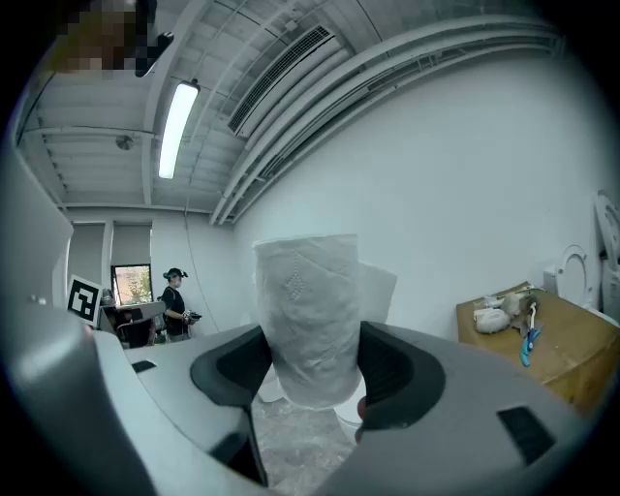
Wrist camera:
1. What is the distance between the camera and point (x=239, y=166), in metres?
1.804 m from the camera.
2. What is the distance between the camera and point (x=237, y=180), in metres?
1.850 m from the camera.
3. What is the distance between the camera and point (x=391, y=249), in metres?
1.095 m from the camera.
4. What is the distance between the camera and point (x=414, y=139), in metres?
0.908 m from the camera.
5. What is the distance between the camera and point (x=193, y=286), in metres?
2.211 m from the camera.
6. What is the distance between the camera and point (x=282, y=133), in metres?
1.400 m from the camera.
